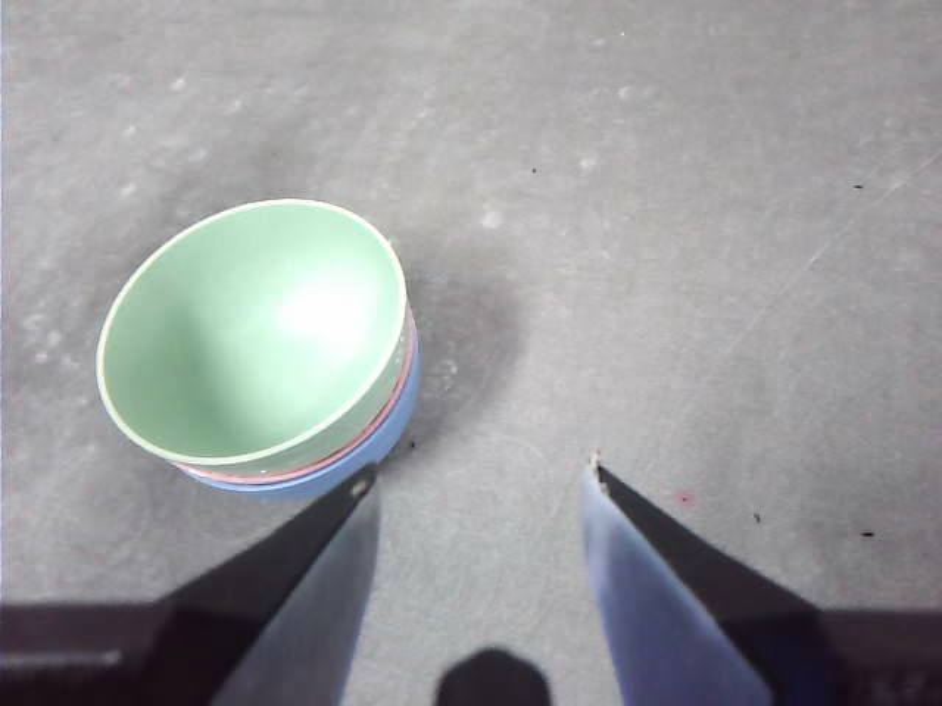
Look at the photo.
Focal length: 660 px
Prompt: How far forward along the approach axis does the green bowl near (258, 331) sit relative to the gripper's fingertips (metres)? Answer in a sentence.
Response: The gripper's remaining advance to be level with the green bowl near (258, 331) is 0.235 m.

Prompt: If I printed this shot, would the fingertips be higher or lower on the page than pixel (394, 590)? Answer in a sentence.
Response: In the shot, the fingertips appear higher than pixel (394, 590).

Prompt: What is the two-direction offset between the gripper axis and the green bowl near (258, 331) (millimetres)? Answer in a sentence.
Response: The sideways and vertical offset from the gripper's axis to the green bowl near (258, 331) is 122 mm left and 48 mm down.

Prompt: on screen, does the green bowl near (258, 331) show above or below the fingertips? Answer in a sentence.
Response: In the picture, the green bowl near (258, 331) is above the fingertips.

